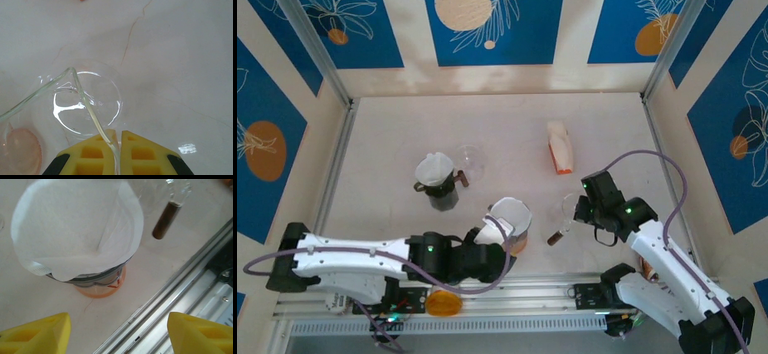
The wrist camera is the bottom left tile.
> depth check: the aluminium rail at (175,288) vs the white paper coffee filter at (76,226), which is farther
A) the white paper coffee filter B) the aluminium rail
B)
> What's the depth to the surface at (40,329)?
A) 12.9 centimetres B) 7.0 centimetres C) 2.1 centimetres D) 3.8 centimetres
B)
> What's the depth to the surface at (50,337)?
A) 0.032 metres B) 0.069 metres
B)
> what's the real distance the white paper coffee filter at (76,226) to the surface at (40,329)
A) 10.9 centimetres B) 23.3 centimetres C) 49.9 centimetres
A)
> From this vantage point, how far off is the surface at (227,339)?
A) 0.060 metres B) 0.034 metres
A)
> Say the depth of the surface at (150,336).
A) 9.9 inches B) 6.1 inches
A)
